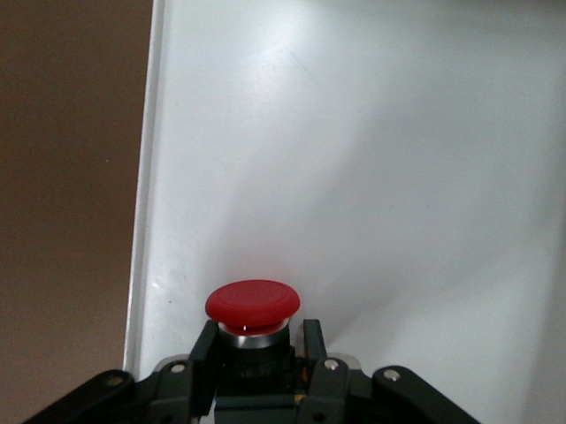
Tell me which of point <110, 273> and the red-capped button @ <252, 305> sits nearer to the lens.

red-capped button @ <252, 305>

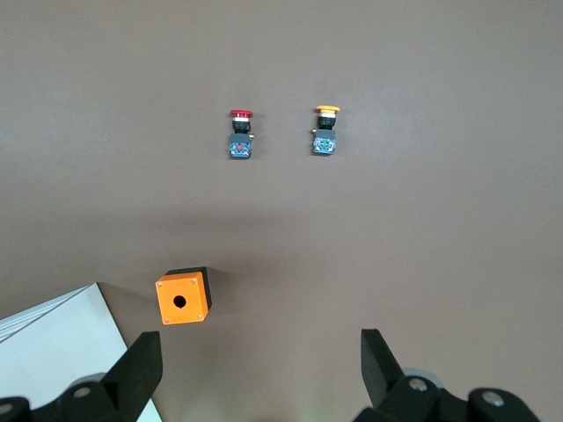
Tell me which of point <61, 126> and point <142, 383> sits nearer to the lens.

point <142, 383>

